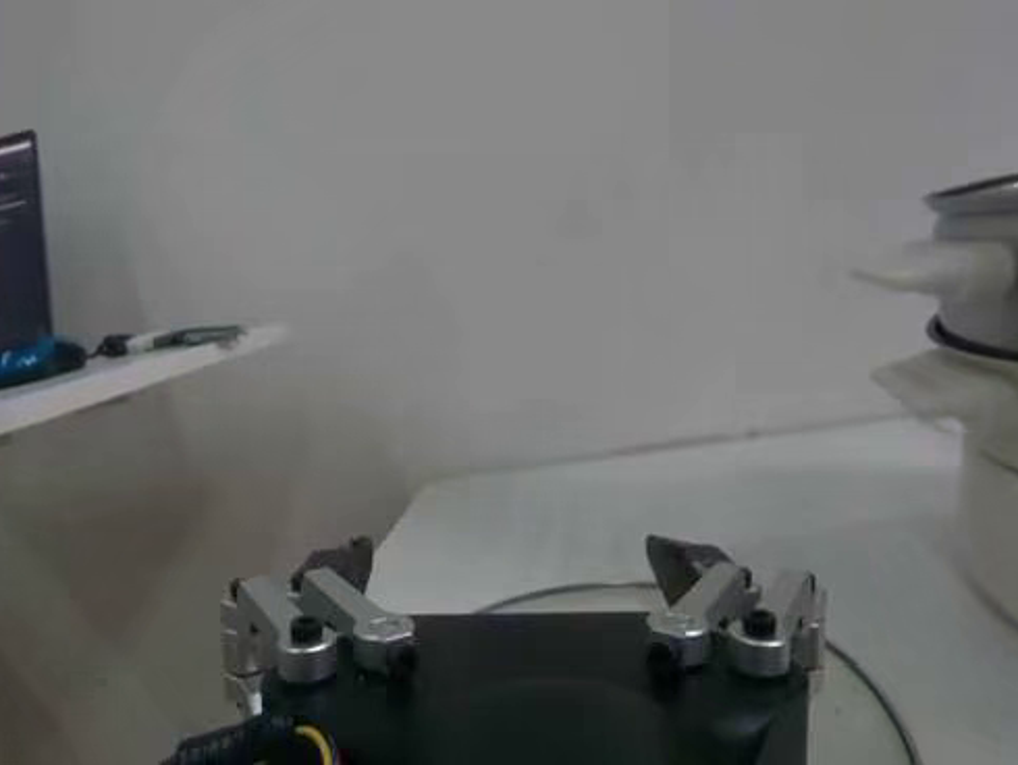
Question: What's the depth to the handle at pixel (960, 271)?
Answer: 11.8 in

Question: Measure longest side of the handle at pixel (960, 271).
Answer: 3.1 in

